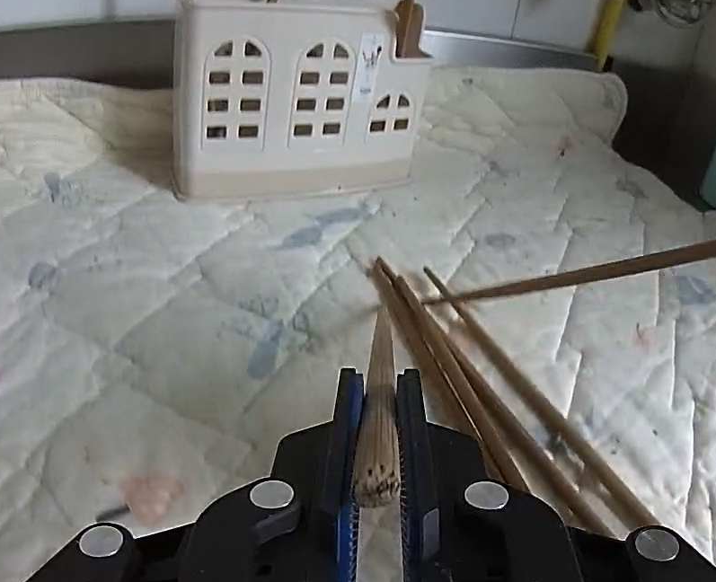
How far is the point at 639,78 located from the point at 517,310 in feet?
1.454

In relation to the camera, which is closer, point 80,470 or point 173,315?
point 80,470

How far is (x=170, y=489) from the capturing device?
202 millimetres

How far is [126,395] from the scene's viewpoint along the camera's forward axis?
9.26 inches

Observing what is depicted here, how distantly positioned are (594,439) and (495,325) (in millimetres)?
92

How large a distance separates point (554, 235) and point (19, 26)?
0.471 meters

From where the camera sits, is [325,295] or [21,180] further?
[21,180]

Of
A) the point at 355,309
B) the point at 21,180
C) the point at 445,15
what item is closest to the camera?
the point at 355,309

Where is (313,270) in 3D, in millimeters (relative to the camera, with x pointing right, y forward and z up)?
(-27, 335, 12)

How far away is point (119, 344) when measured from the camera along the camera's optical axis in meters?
0.260

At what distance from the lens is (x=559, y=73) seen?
0.523 metres

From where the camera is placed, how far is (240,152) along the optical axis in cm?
37.1

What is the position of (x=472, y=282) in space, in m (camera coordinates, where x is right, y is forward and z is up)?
(0.073, 0.348, 0.005)

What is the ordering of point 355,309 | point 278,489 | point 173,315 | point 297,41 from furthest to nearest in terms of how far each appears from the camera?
point 297,41
point 355,309
point 173,315
point 278,489

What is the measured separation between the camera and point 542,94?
0.531 meters

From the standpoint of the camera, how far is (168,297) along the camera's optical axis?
0.293 m

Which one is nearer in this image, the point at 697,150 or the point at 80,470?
the point at 80,470

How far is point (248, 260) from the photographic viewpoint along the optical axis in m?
0.333

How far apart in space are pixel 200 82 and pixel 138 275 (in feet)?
0.431

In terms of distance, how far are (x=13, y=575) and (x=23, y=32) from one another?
0.386 meters

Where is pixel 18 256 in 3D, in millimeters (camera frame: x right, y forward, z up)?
(-212, 298, 17)

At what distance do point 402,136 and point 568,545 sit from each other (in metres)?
0.394

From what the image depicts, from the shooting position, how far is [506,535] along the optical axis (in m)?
0.068
